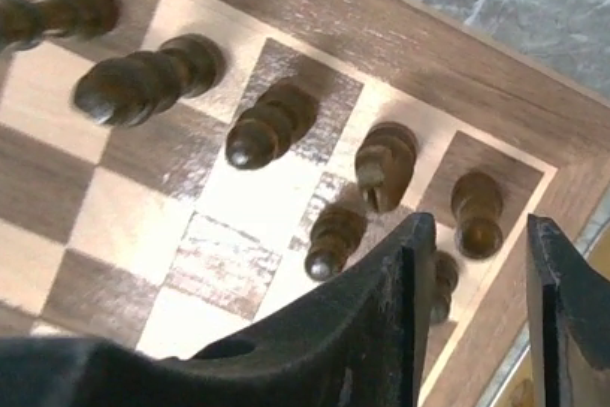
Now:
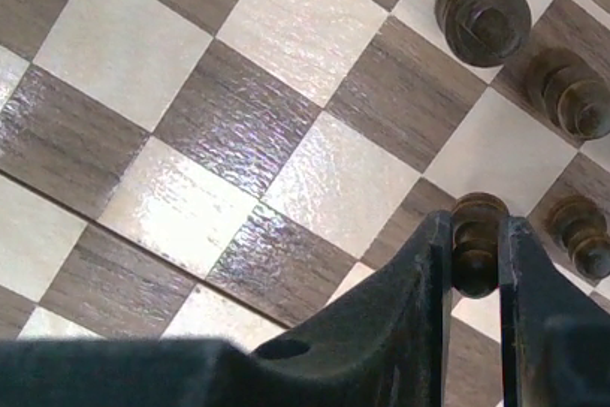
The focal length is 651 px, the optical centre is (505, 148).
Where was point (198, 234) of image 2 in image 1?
[24, 280]
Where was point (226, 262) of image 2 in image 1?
[55, 300]
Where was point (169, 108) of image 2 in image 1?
out of view
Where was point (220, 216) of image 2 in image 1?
[38, 264]
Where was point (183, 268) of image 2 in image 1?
[19, 309]
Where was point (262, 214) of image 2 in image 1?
[73, 258]
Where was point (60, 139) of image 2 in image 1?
out of view
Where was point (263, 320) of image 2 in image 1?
hidden
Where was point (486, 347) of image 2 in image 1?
hidden
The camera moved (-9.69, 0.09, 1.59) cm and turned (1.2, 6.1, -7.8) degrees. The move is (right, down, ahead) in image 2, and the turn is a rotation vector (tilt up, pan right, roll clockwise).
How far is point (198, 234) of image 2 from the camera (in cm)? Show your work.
In image 1: (24, 280)
Lens distortion: too large to triangulate
Depth ≈ 17.0 cm
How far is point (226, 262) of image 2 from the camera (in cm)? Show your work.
In image 1: (55, 300)
Lens distortion: small
With the camera's turn undone = (55, 300) rotated by (-1.2, -6.1, 7.8) degrees = (-78, 255)
Shift in x = -78 - 226 = -304 px
Pixels from centre = -78 - 505 = -583 px
Depth = (focal length × move right - pixels from centre × move ahead) / shift = (651 × (-9.69) - (-583) × 1.59) / (-304) = (-6308.19 - (-926.97)) / (-304) = -5381.22 / (-304) = 17.7 cm
